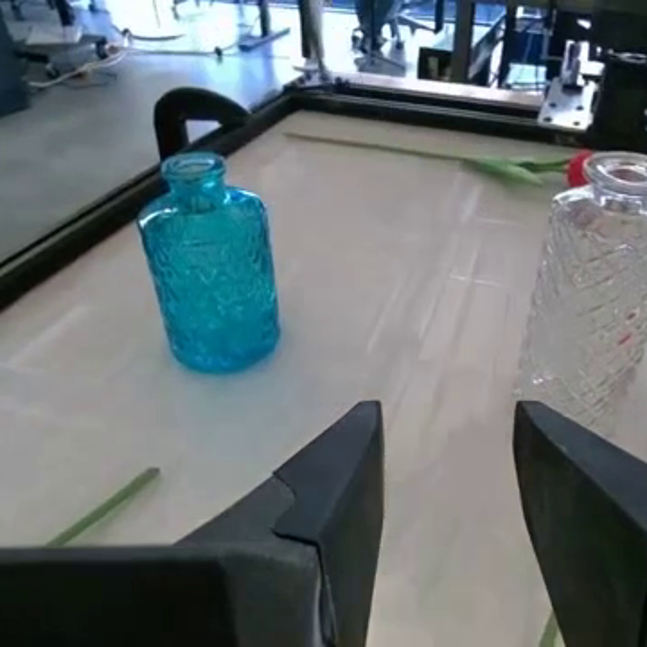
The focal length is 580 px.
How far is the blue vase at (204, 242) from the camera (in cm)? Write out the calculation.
Actual size ≈ 11.3 cm
Endpoints: (192, 155), (224, 370)
Size in the image = sqrt((224 - 192)^2 + (370 - 155)^2) = 217 px
Distance from the camera = focal length * actual size / size in the image = 580 * 11.3 / 217 = 30.2 cm
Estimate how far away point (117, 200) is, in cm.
44.9
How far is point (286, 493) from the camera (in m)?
0.070
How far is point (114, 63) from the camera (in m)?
3.662
